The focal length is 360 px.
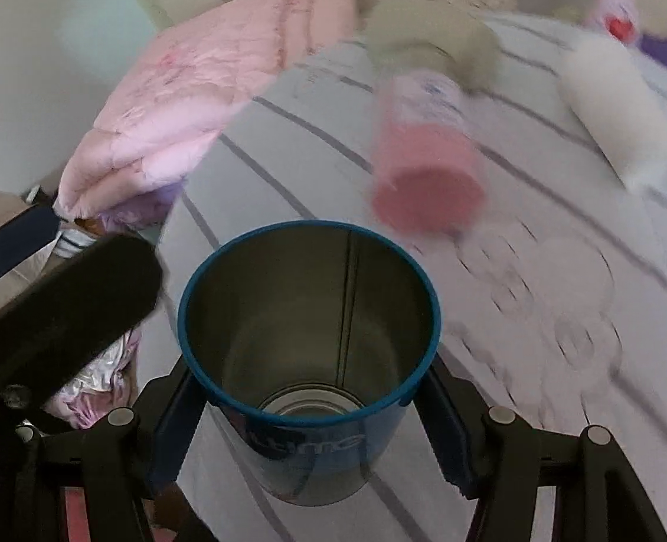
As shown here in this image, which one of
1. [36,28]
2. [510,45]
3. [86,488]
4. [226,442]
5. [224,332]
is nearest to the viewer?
[86,488]

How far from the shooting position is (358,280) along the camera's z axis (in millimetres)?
118

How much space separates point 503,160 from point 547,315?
0.374 feet

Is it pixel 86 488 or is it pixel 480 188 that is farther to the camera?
pixel 480 188

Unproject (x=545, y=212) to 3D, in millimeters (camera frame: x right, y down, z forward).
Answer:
(133, -35, 198)

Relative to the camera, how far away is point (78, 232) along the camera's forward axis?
0.686m

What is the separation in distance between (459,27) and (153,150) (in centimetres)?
85.2

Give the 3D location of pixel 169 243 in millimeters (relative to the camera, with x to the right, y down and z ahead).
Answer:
(-144, -23, 299)

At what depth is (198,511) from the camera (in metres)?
0.177

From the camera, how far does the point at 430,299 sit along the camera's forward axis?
97mm

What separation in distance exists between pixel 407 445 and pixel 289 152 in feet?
0.798

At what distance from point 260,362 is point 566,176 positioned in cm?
22.0

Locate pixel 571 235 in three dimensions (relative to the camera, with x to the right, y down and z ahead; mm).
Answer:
(144, -19, 186)

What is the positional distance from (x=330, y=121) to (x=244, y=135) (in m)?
0.093

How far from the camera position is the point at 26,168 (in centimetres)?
163.8

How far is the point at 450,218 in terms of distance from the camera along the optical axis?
20.2 centimetres

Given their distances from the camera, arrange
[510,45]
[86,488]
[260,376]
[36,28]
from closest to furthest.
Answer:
[86,488] < [260,376] < [510,45] < [36,28]

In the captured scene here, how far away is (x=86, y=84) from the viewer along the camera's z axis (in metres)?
1.951

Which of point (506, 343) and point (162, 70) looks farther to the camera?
point (162, 70)

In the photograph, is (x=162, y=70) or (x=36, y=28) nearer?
(x=162, y=70)

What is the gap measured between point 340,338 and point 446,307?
0.285 feet

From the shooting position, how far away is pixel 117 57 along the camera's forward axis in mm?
2147

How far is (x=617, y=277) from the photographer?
0.163 meters
